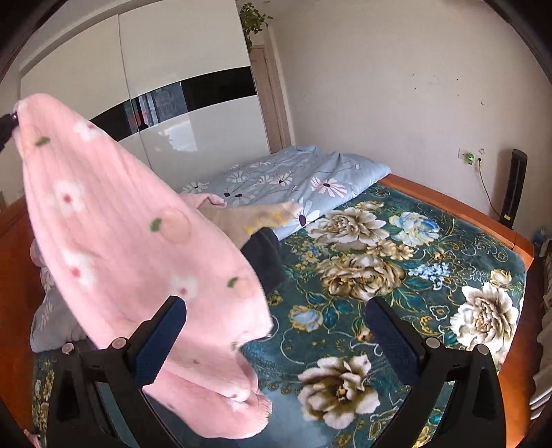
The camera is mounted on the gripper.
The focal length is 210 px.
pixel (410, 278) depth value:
46.8 cm
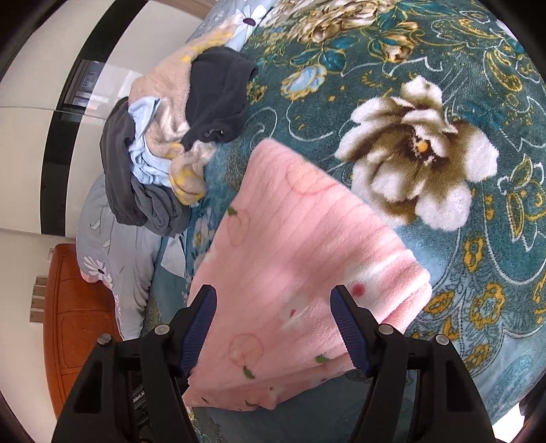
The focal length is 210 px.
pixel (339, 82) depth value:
20.0 cm
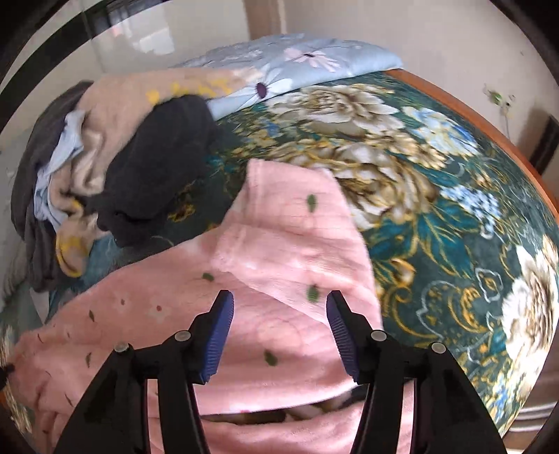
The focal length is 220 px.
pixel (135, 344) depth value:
14.7 cm
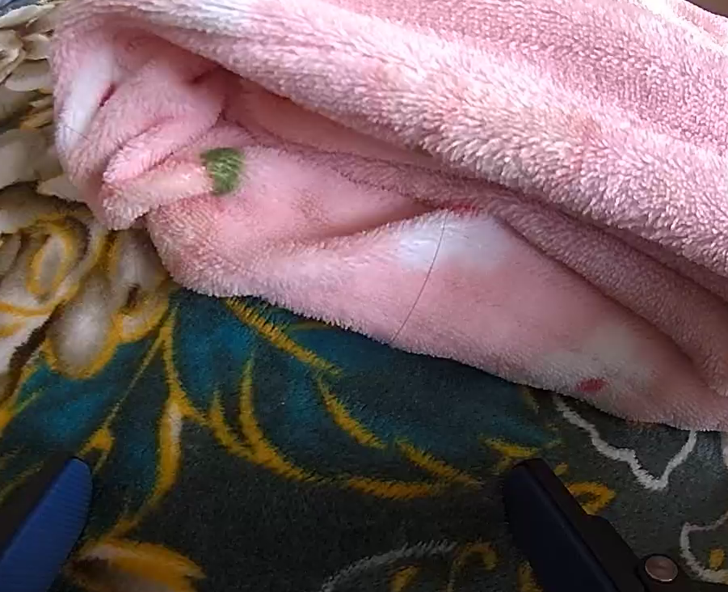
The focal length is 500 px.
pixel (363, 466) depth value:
11.2 cm
